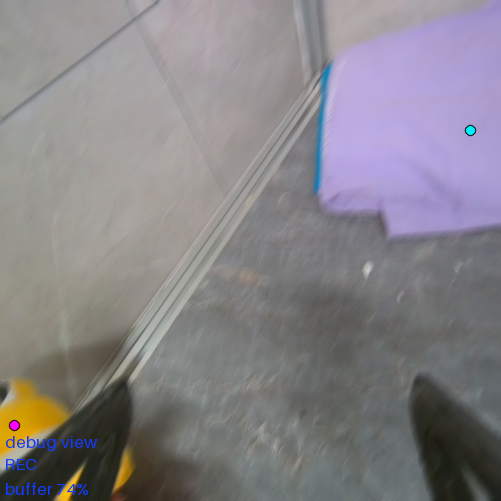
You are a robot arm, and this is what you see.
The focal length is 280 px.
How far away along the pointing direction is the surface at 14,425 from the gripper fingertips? Approximately 55 mm.
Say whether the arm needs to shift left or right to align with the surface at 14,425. Easy: left.
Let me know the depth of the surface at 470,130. Approximately 250 mm.
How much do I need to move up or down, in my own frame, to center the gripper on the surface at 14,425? Go 104 mm down.
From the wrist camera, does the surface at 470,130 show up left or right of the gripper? Right!
